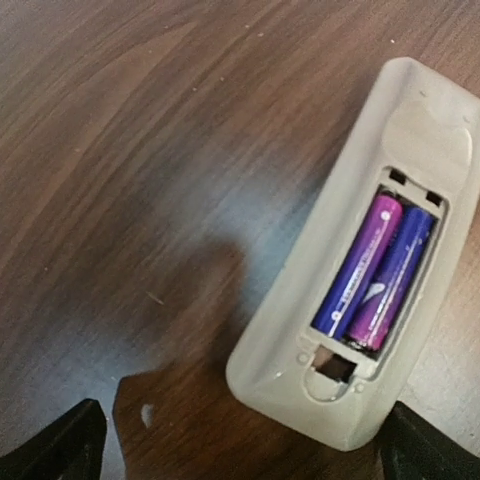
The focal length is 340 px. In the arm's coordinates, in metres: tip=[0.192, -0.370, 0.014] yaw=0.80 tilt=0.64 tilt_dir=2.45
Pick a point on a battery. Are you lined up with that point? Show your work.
Battery: pixel (382, 219)
Going straight down, the gripper lands at: (243, 418)
Gap right in the image ≈ 0.039 m
Gap up in the image ≈ 0.059 m
Image right, in the arm's axes = (cos(yaw), sin(yaw)) = (cos(0.80), sin(0.80)) = (0.697, 0.717)
Image up, in the arm's axes = (-sin(yaw), cos(yaw)) = (-0.717, 0.697)
Move = gap right × image right + gap up × image up = 0.039 × (0.697, 0.717) + 0.059 × (-0.717, 0.697) = (-0.015, 0.069) m
Goal = tip + move = (0.192, -0.370) + (-0.015, 0.069) = (0.177, -0.301) m
Length of the move = √((-0.015)² + 0.069²) = 0.071 m
Lined up (within 0.02 m)? 0.071 ≥ 0.02, so no
